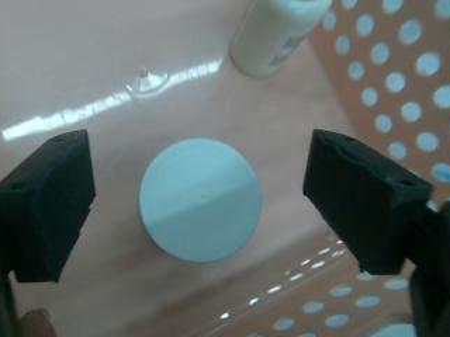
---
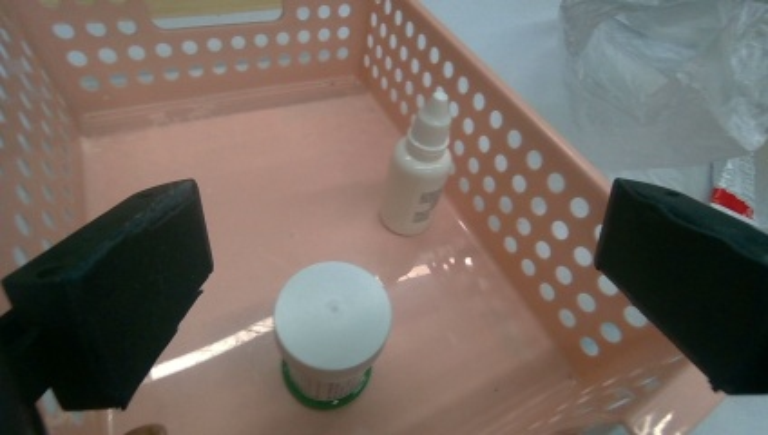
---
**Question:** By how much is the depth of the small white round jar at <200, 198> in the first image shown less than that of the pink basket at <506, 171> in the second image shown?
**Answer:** 9.9 cm

